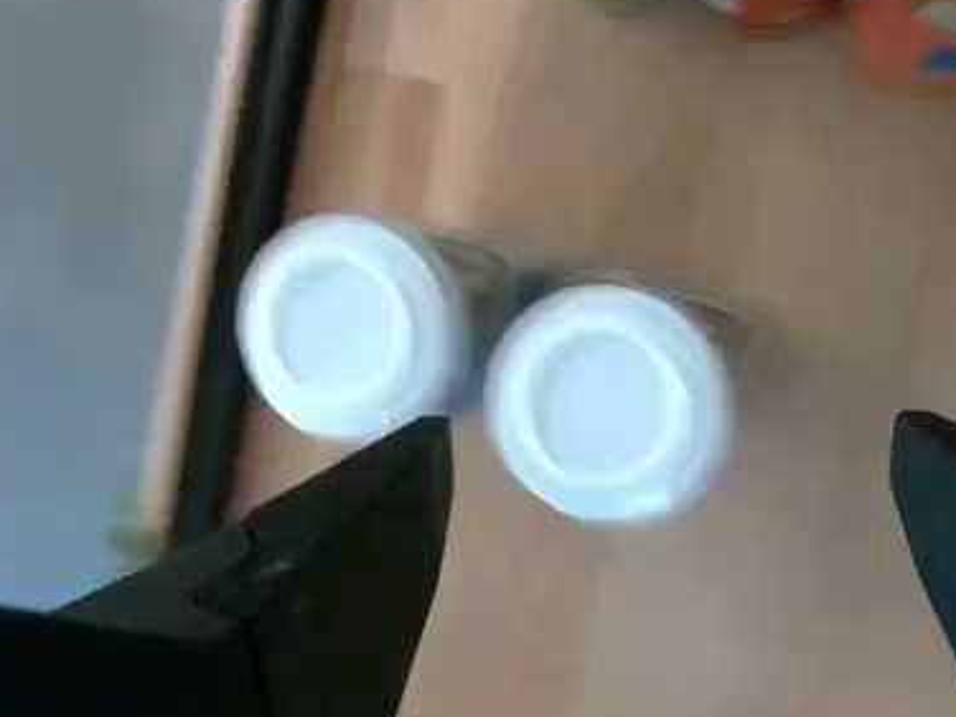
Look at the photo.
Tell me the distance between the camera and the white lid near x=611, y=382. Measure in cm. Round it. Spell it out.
Fifteen centimetres
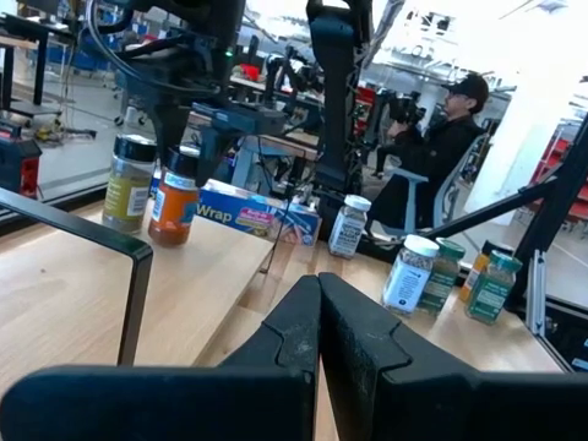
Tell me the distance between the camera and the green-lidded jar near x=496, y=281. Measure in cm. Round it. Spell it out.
Sixty-one centimetres
